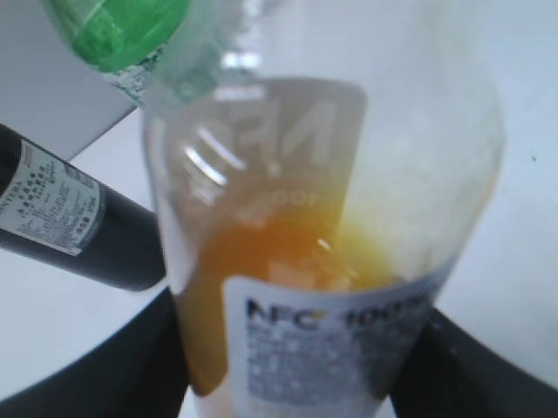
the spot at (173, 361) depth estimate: 96 mm
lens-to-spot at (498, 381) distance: 71 mm
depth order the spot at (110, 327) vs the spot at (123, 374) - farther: the spot at (110, 327)
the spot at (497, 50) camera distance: 287 mm
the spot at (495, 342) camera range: 206 mm
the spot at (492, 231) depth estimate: 228 mm
